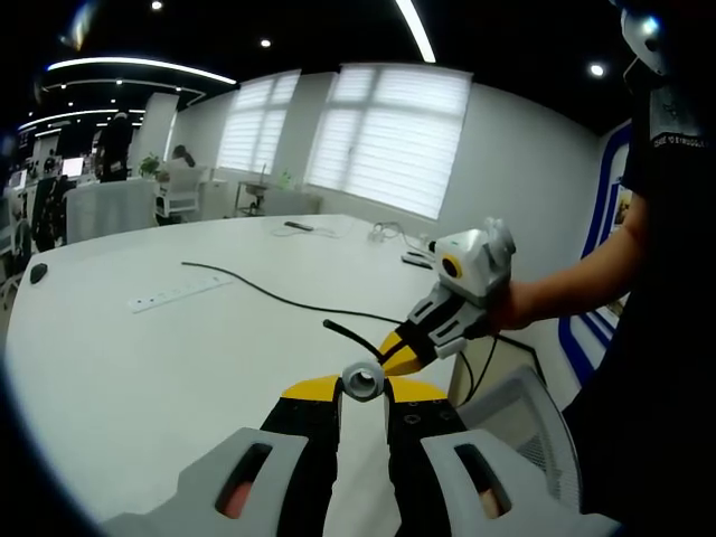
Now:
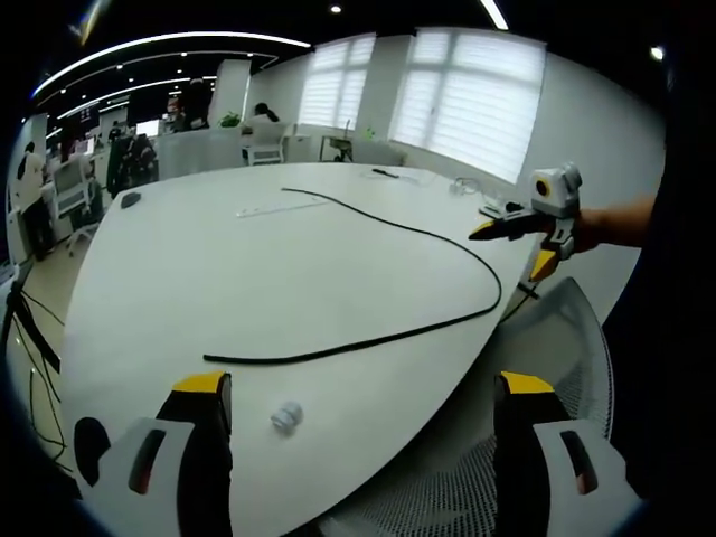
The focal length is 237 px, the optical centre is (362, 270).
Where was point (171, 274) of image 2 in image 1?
[76, 401]
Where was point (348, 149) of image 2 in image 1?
[264, 195]
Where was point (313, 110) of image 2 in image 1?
[232, 152]
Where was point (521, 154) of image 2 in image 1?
[442, 188]
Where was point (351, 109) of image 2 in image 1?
[269, 151]
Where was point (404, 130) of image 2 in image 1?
[320, 172]
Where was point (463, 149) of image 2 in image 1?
[381, 189]
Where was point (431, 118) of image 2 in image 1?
[348, 158]
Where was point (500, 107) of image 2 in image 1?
[420, 143]
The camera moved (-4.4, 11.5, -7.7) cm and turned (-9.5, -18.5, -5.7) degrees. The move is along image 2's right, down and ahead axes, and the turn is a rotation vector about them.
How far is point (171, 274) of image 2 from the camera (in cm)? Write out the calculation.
Same point in image 1: (76, 401)
Lens distortion: too large to triangulate
Depth ~ 31.6 cm
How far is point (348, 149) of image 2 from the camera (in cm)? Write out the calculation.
Same point in image 1: (264, 195)
Lens distortion: too large to triangulate
Depth ~ 303.2 cm
